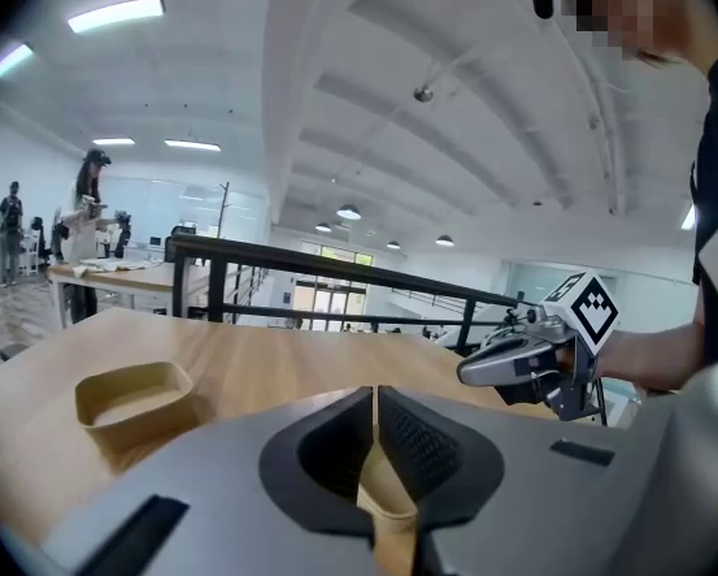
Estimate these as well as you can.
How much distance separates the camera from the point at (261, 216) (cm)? That's 464.8 centimeters.
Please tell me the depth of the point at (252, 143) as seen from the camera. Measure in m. About 3.577 meters from the camera.
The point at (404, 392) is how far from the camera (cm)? Roughly 9.7 centimeters.
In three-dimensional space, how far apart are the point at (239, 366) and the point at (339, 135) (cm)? The distance is about 455.5 centimeters.
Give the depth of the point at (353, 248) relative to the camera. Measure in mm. The depth is 6964 millimeters.
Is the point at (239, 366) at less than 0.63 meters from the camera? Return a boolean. true
